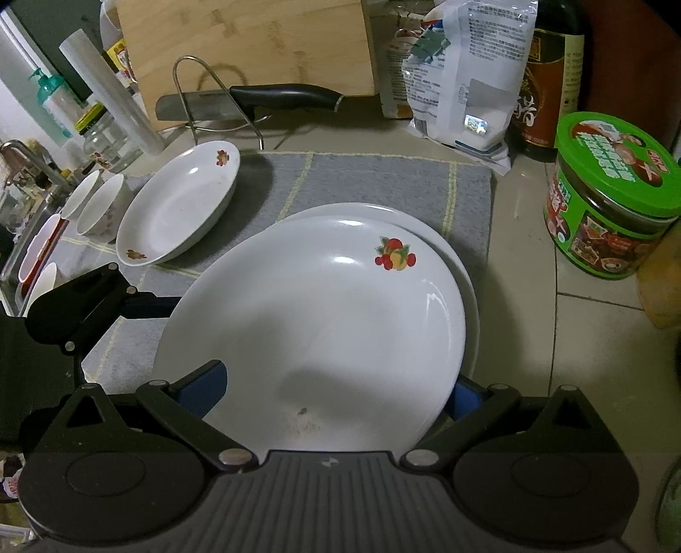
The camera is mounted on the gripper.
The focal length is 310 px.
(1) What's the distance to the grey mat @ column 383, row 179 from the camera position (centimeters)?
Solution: Approximately 26.5 centimeters.
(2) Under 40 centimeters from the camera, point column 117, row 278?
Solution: yes
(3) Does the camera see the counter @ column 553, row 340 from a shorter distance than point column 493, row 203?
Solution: yes
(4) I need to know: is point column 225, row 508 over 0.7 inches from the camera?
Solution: yes
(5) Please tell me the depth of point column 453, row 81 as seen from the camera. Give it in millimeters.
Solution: About 206 millimeters.
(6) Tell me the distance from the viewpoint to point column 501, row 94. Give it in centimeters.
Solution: Close to 18.8 centimeters.
